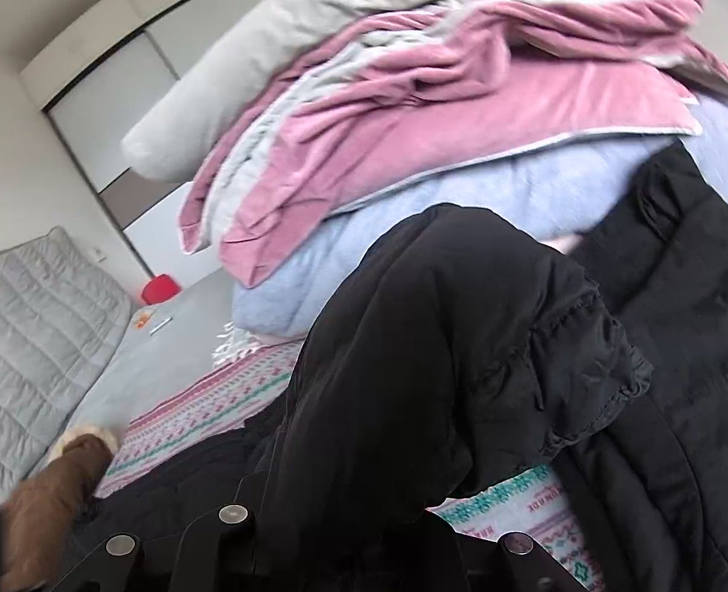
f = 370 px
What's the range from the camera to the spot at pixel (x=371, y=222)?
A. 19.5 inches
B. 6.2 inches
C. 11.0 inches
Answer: A
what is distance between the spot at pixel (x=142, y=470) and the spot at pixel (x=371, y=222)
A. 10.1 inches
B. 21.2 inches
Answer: B
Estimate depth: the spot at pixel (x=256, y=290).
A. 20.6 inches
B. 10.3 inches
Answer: A
